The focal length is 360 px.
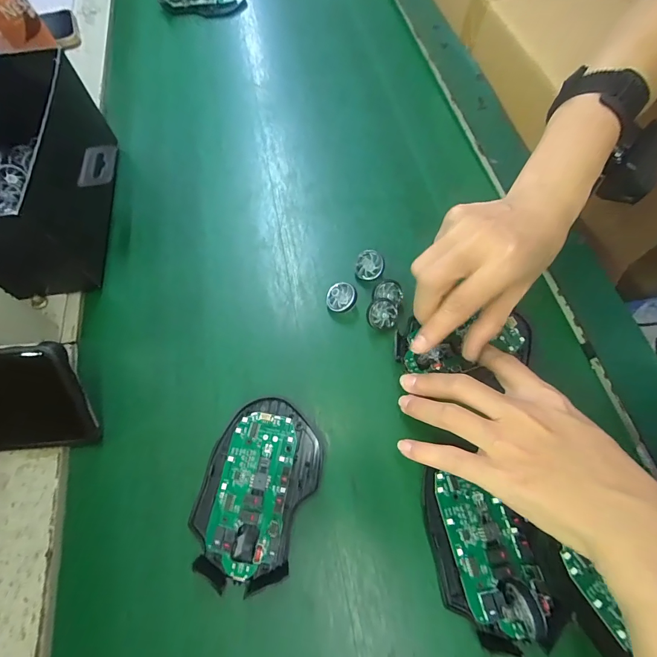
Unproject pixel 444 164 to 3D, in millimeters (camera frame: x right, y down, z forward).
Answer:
(123, -174, 384)

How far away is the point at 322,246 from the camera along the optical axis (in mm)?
334

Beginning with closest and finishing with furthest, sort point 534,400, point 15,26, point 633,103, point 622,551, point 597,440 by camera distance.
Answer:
point 622,551, point 597,440, point 534,400, point 633,103, point 15,26

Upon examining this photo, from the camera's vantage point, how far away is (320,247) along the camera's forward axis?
1.095ft

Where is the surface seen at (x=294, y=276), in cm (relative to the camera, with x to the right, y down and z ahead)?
(-3.0, -4.6, 31.9)

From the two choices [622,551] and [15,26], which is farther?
[15,26]

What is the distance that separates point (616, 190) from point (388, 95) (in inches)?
10.96

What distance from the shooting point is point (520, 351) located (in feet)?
0.946

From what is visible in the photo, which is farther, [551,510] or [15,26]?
[15,26]

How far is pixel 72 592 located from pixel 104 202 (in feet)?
1.036

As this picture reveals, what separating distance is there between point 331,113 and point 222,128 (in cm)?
12.5

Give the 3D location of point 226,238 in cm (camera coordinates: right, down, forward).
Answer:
(-9.5, -8.4, 33.7)

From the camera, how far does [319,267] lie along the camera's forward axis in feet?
1.064

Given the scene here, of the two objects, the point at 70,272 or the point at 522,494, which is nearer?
the point at 522,494

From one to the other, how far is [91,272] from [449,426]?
1.016 ft

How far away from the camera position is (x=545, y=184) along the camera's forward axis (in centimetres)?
25.3

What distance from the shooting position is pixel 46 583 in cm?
22.0

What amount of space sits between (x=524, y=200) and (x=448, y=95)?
26.0 cm

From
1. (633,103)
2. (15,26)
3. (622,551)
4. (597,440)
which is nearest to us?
(622,551)

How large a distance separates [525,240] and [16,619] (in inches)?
14.65

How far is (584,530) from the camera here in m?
0.176

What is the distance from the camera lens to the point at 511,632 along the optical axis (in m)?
0.208

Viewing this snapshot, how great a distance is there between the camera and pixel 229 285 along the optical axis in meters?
0.317
